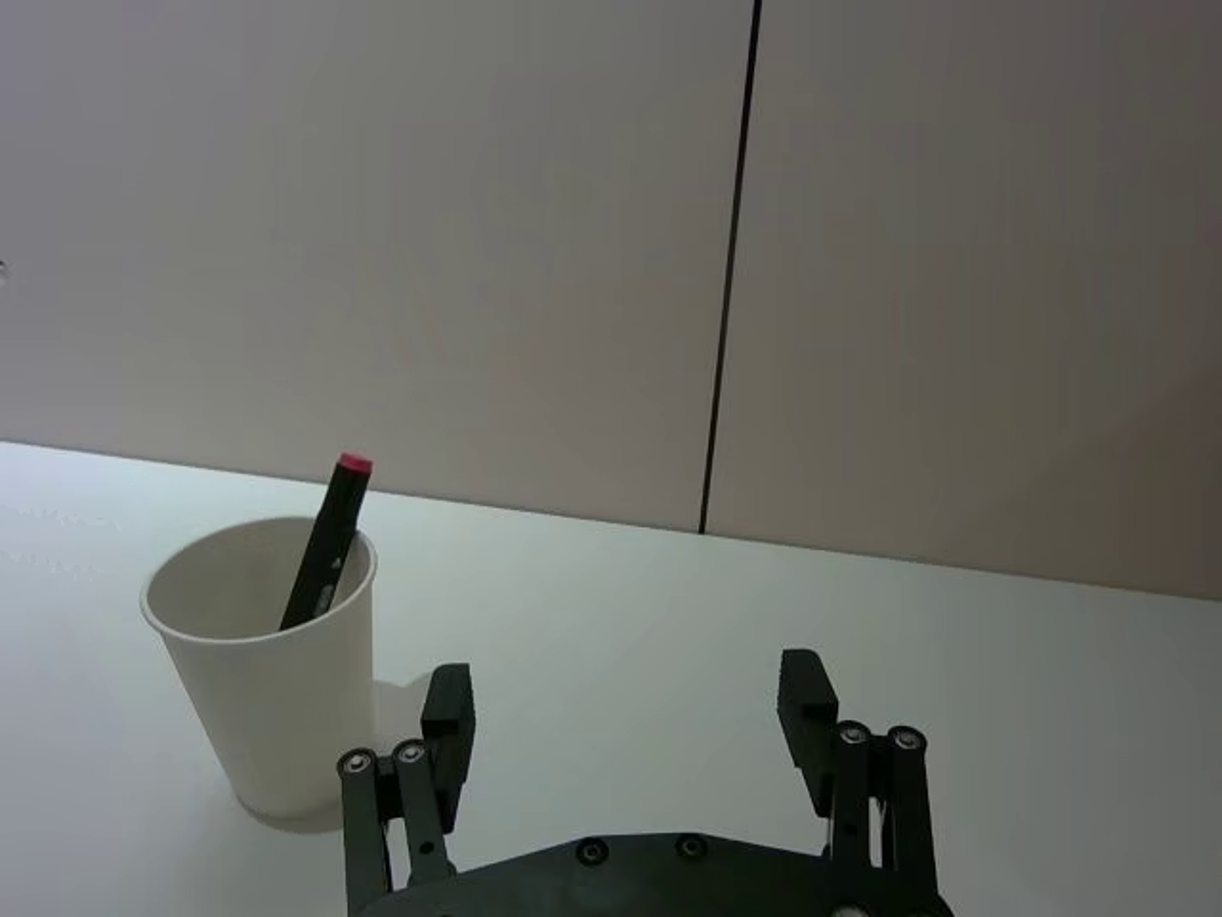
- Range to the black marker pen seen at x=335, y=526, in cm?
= 32.8
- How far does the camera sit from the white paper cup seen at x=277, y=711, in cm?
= 29.8
